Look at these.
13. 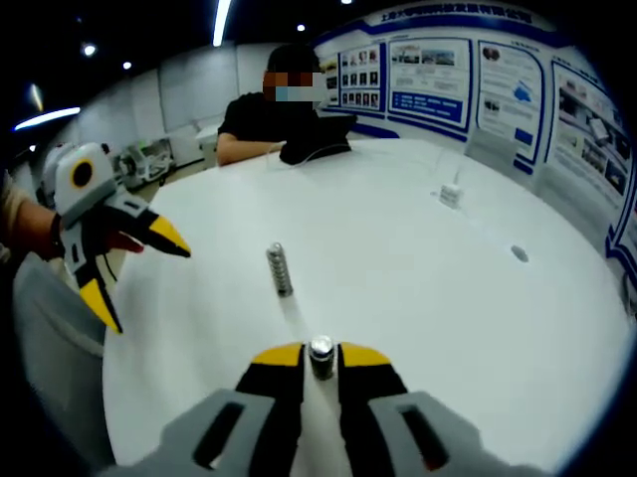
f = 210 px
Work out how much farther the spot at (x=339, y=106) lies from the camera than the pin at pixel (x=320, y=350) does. Approximately 2942 millimeters.
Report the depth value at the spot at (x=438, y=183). The depth is 420 millimeters.
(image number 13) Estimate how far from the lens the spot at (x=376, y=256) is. Somewhere near 239 millimeters.
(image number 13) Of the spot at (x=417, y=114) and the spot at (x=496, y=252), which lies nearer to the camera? I'd say the spot at (x=496, y=252).
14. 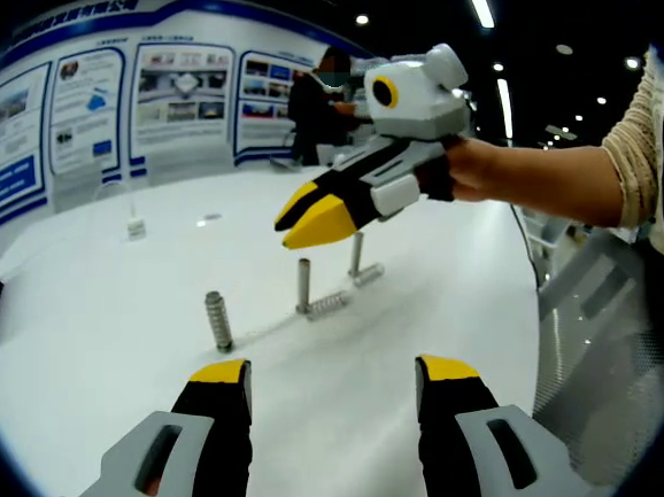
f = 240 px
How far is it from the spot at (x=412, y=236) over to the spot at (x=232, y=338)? About 377 millimeters.
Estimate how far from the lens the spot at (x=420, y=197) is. Its depth is about 829 millimeters.
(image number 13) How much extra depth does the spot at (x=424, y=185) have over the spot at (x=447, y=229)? Close to 126 millimeters.
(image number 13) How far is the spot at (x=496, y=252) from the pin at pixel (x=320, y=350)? Around 297 millimeters, point to point.
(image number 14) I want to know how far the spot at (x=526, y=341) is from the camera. I'd estimate 199 millimeters.
